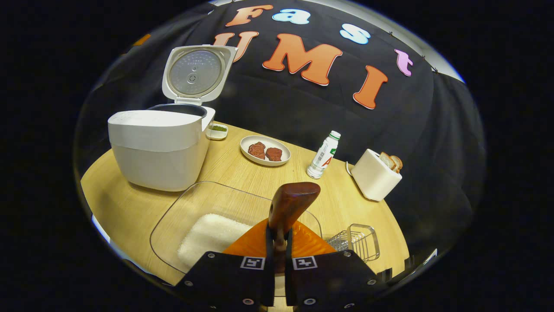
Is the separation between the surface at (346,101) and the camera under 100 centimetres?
yep

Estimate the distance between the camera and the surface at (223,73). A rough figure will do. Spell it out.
thirty-one centimetres

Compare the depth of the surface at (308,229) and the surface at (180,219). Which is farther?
the surface at (180,219)

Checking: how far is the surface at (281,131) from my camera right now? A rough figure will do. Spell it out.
seventy-eight centimetres

